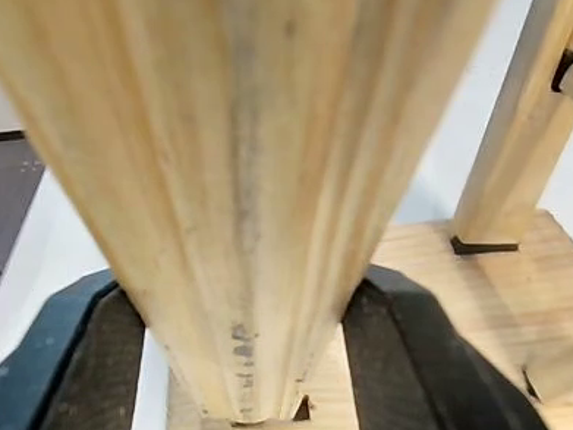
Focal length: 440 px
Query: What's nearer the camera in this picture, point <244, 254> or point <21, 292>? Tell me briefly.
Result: Point <244, 254>, by the look of it.
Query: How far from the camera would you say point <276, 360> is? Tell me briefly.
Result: Roughly 9.3cm from the viewpoint.
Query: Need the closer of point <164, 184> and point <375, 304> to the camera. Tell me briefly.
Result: Point <164, 184>.
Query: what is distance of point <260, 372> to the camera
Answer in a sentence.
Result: Its depth is about 9.8cm.
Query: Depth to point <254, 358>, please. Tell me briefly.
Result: Maybe 9.0cm.
